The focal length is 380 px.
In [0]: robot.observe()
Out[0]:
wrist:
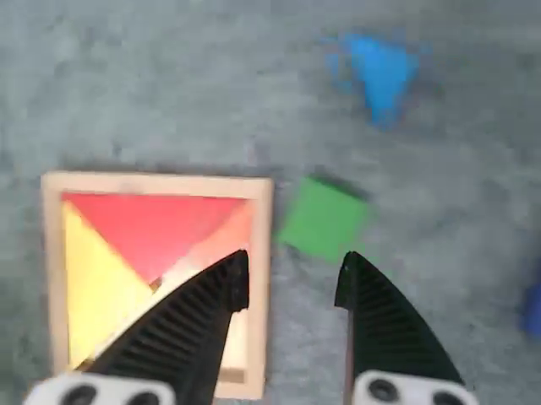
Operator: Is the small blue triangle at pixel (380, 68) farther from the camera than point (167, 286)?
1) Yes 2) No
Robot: 2
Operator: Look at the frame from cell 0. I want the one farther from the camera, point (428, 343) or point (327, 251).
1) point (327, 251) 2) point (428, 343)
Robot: 1
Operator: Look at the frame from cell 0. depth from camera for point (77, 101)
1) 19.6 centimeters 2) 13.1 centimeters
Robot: 1
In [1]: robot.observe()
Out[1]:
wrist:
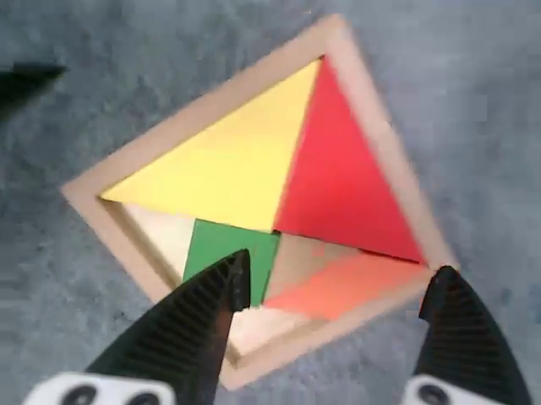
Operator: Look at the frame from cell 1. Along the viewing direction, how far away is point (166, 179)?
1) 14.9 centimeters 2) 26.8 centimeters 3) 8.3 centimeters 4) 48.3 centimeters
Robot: 1
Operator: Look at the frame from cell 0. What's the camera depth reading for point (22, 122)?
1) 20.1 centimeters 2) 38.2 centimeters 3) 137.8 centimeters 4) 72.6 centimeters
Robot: 1
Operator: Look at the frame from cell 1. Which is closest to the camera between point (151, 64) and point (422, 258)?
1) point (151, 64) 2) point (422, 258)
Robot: 1
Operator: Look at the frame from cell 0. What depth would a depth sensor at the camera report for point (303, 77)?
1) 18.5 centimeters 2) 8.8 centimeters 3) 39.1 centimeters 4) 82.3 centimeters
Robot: 1
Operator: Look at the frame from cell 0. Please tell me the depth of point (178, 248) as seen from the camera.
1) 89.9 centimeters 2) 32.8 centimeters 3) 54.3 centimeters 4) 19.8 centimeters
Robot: 4
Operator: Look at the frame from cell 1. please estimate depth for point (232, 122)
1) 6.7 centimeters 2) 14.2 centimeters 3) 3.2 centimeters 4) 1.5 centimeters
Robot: 2
